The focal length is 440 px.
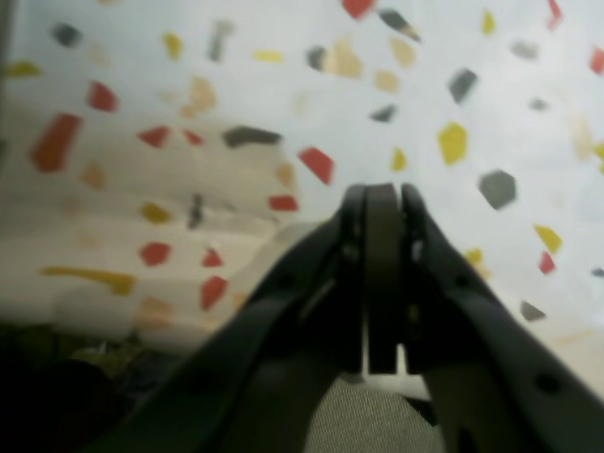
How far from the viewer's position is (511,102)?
14.7 cm

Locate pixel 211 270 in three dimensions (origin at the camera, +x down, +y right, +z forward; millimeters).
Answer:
(15, -30, 159)

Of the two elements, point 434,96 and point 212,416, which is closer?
point 212,416

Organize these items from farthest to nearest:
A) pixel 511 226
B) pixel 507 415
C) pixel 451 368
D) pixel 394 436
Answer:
1. pixel 394 436
2. pixel 511 226
3. pixel 451 368
4. pixel 507 415

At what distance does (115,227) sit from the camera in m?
0.16

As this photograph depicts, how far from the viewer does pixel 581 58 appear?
142mm

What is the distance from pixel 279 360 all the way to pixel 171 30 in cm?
12.7

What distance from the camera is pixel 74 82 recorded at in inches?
6.28

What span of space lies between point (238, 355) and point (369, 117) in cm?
10.7

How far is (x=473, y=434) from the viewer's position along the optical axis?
2.78 inches

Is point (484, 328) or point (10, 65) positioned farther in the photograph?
point (10, 65)

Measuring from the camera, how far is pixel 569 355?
0.14 metres

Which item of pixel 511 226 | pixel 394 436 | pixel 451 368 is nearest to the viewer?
pixel 451 368

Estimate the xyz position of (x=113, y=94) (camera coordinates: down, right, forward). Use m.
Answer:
(-0.044, -0.061, 0.160)

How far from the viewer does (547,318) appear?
0.15 meters

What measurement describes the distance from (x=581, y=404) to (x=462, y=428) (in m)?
0.03

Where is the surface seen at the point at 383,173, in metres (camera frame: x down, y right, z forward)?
(-0.019, 0.030, 0.155)

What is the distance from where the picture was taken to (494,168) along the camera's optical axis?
0.492 feet

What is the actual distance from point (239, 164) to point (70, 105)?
0.185ft

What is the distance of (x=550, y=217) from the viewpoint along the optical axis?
5.82 inches

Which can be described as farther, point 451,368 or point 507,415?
point 451,368

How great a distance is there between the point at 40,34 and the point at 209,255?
0.288 ft
